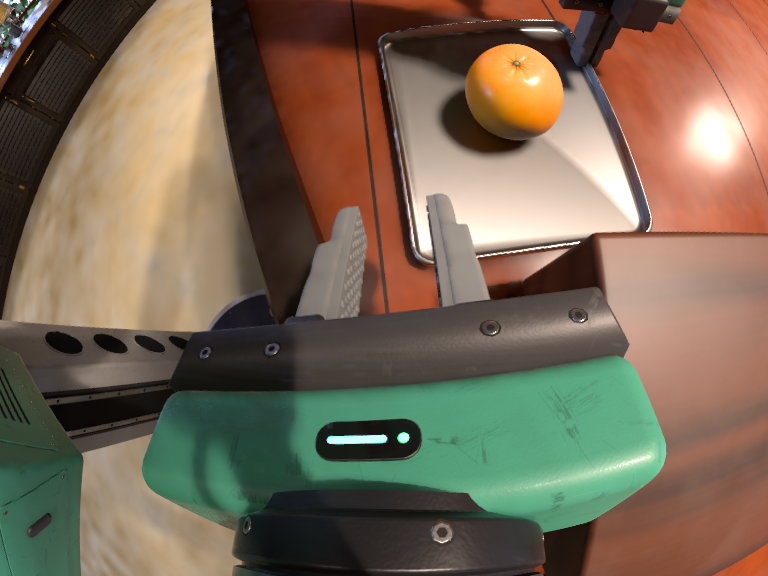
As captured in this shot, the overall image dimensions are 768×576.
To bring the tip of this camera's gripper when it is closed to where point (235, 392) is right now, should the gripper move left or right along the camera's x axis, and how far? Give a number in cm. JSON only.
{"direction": "left", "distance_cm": 3.9}

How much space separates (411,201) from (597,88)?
213mm

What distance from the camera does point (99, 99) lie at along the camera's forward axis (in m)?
1.667

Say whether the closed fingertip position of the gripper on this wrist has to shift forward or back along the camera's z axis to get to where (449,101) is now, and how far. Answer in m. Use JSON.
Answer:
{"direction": "forward", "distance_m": 0.106}

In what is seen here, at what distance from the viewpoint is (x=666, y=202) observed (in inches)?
8.96

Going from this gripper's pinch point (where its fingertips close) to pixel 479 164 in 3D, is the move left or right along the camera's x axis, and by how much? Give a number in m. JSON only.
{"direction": "right", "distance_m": 0.070}

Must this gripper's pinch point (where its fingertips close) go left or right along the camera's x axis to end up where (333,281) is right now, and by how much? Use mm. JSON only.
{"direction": "left", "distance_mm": 22}

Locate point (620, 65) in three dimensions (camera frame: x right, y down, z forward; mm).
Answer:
(246, -231, 248)

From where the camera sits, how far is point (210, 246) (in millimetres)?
1279

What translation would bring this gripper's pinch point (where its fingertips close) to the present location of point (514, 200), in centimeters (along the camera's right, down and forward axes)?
(9.5, -3.5, 8.7)

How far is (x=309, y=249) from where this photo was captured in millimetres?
251

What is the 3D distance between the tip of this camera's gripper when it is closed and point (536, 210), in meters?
0.142

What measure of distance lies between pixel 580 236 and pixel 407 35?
0.821ft

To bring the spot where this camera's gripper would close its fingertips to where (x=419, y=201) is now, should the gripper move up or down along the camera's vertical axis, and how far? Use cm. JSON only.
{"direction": "up", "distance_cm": 3.4}

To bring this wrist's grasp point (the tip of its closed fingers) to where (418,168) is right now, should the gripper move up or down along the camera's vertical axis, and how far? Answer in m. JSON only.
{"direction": "up", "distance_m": 0.062}

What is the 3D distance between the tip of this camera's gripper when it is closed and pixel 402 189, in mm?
116

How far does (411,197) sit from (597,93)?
209 mm

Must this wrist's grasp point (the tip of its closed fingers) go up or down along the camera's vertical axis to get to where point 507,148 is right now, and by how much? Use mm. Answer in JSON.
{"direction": "up", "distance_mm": 81}

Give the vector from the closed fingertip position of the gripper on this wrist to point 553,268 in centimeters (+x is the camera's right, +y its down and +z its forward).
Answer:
(8.4, 2.3, 0.6)

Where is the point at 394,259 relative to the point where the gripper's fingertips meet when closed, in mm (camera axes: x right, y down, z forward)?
(2, 11, 100)
